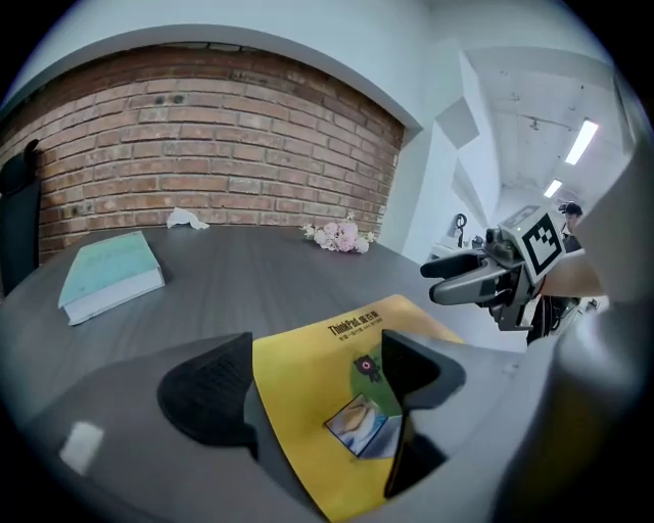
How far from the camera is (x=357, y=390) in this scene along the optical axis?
120mm

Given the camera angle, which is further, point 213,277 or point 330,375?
point 213,277

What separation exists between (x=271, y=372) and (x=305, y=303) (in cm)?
11.5

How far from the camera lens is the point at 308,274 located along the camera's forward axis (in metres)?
0.311

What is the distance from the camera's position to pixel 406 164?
748 millimetres

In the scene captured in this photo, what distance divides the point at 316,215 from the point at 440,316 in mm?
599

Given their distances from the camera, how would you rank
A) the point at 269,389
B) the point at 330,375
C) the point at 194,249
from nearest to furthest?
the point at 269,389 → the point at 330,375 → the point at 194,249

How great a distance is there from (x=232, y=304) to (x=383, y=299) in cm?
25.2

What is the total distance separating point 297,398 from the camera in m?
0.105

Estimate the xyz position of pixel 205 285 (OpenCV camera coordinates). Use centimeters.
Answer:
(-19.0, 4.1, 21.0)

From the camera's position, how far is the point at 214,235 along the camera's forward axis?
1.314 feet

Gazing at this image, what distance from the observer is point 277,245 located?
1.387 ft

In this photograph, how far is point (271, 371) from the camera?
12.3 cm

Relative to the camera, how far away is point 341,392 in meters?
0.116

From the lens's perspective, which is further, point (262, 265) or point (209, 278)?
point (262, 265)

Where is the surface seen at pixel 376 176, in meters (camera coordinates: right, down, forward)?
(0.281, -0.458, 0.761)

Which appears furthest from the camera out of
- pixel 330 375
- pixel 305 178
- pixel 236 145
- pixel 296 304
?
pixel 305 178

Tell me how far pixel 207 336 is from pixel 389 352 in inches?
7.15

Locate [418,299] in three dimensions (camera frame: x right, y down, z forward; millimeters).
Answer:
(200, 86, 296)

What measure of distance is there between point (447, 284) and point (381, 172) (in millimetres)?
828

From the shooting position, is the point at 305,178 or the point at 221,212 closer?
the point at 221,212

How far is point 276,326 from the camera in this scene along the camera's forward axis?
7.02 inches

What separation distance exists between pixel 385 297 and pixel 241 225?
0.544 meters
